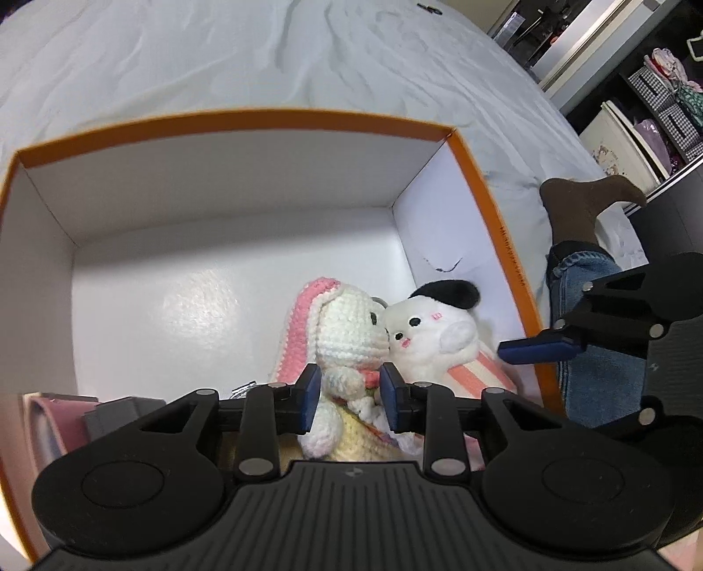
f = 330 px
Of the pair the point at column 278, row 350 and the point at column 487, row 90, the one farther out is the point at column 487, row 90.
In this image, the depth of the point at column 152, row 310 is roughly 0.195 m.
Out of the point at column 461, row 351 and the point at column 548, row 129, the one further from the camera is the point at column 548, row 129.
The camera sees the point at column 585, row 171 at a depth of 0.575 m.
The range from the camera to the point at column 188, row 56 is 0.276 m.
